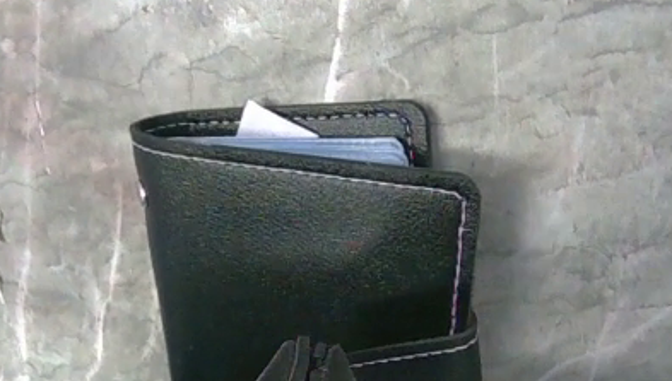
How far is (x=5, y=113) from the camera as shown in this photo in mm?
202

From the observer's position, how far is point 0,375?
0.777 ft

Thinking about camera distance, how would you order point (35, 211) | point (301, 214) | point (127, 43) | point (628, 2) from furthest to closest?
point (35, 211)
point (127, 43)
point (301, 214)
point (628, 2)

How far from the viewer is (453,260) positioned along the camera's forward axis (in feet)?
0.493

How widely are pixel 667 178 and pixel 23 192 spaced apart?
0.541 ft

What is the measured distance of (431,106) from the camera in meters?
0.158

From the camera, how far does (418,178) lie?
0.150 metres

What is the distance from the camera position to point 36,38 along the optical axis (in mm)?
191

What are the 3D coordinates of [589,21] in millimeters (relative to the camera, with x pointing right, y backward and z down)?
(48, -143, -32)

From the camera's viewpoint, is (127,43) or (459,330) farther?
(127,43)

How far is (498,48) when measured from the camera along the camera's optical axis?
0.492ft

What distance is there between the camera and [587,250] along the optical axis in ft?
0.508

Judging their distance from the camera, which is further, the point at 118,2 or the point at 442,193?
the point at 118,2

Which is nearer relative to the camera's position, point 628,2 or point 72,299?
point 628,2

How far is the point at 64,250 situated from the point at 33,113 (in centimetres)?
3.9

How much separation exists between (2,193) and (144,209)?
0.159 feet

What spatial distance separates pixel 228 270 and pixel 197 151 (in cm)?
2.8

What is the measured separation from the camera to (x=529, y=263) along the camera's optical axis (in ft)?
0.526

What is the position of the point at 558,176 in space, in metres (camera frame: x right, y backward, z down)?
(0.046, -0.153, -0.003)

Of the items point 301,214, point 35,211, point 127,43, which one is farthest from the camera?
point 35,211

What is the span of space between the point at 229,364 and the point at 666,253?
4.00 inches

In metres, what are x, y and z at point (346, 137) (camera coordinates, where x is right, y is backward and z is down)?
(0.002, -0.162, -0.011)
